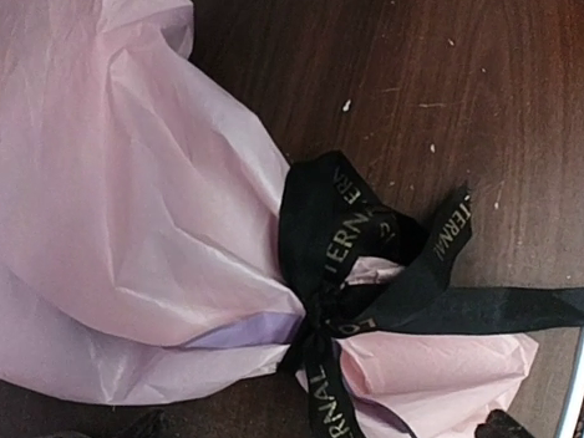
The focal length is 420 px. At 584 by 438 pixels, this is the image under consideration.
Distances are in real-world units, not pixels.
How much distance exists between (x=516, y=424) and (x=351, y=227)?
12.9 centimetres

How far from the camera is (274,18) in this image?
30.5 cm

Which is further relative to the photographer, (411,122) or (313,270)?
(411,122)

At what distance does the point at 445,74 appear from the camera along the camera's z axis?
267 millimetres

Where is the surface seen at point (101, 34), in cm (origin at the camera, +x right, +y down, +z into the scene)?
(-11.5, -11.0, 21.7)

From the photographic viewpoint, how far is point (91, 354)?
0.677 ft

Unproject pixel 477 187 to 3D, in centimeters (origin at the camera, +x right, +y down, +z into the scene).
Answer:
(11.6, -2.0, 24.5)

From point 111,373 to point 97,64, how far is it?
0.572ft

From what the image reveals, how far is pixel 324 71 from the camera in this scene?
0.284 m

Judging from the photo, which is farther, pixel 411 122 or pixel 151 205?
pixel 411 122

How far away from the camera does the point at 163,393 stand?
204mm

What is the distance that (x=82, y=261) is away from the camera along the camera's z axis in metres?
0.190

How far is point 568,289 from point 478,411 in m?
0.103

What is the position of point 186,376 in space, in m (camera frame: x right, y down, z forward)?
(-0.055, 0.080, 0.200)

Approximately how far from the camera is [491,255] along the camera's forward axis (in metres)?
0.233

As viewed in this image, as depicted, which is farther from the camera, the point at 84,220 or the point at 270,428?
the point at 270,428

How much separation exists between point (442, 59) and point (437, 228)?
0.434ft

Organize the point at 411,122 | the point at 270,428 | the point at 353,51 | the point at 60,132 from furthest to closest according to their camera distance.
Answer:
the point at 353,51
the point at 411,122
the point at 270,428
the point at 60,132

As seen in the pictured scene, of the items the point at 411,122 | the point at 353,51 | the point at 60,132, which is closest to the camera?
the point at 60,132

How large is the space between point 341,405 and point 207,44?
276mm

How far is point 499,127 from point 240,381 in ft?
0.770

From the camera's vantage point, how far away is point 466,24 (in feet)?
0.897

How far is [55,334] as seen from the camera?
0.664ft
